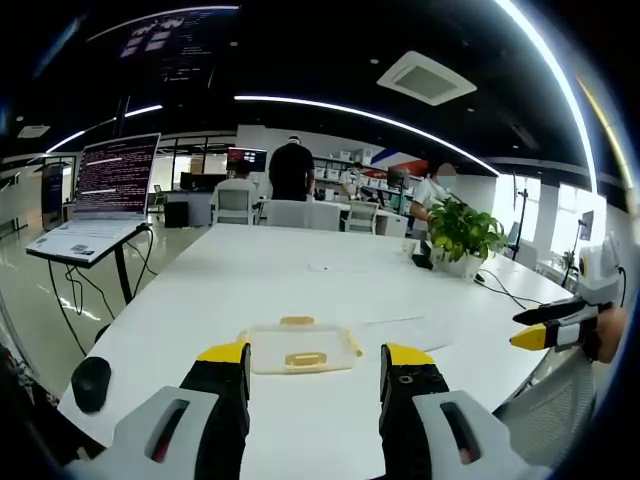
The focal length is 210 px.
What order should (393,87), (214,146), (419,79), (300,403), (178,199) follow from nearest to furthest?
1. (300,403)
2. (419,79)
3. (393,87)
4. (178,199)
5. (214,146)

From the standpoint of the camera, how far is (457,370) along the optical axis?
10.54 inches

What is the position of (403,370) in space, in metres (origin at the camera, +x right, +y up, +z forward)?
(0.039, -0.056, 0.078)

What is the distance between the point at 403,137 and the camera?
4.860 m

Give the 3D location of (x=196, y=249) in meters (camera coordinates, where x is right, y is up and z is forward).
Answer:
(-0.445, -0.009, 0.695)

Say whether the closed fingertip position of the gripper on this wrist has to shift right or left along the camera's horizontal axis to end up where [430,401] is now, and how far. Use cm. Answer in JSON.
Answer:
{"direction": "right", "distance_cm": 4.3}

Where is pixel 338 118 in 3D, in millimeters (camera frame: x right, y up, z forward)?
(542, 3193, 4547)

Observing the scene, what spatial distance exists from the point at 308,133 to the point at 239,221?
4290 millimetres

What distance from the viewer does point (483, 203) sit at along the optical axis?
4.821 m

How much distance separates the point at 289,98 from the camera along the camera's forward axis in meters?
3.507

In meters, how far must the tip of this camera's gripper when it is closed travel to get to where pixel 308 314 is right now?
0.315

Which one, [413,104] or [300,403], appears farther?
[413,104]

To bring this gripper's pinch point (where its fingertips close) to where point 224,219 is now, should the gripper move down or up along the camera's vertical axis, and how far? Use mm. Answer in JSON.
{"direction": "up", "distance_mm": 383}

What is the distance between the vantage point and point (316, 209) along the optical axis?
1.285m

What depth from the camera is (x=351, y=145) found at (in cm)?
579.5

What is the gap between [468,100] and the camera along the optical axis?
2.024m

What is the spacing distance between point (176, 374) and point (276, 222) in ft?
3.597

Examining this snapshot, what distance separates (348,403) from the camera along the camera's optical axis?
0.223 metres

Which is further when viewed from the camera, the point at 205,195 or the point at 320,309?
the point at 205,195

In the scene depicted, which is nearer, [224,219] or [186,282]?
[186,282]

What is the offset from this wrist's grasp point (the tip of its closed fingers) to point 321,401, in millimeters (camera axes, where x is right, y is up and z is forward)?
(9, -153, 100)

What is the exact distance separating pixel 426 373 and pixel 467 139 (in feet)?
17.997

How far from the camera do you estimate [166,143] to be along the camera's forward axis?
4.231 meters

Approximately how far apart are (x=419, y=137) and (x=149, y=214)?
7.069 meters

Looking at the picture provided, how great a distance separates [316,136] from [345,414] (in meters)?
6.326

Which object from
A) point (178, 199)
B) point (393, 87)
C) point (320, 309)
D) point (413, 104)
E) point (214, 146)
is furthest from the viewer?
point (214, 146)

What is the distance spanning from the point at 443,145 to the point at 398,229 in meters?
3.323
